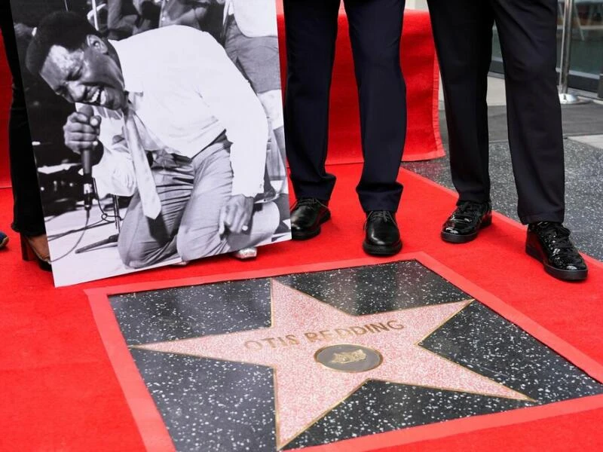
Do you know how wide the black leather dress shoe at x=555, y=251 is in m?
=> 0.11 m
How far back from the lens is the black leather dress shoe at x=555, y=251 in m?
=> 3.39 m
